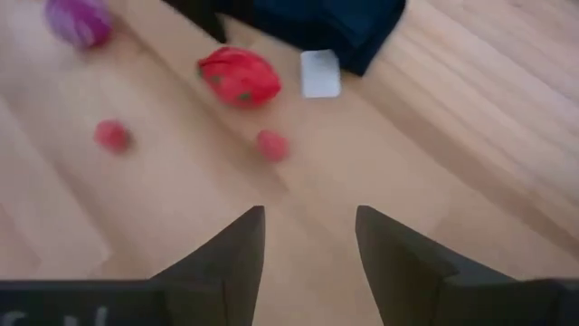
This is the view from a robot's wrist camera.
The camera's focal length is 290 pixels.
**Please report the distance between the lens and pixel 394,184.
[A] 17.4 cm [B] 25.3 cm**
[B] 25.3 cm

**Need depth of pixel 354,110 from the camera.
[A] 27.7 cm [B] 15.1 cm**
[A] 27.7 cm

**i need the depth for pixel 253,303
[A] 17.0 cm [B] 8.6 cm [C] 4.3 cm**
[B] 8.6 cm

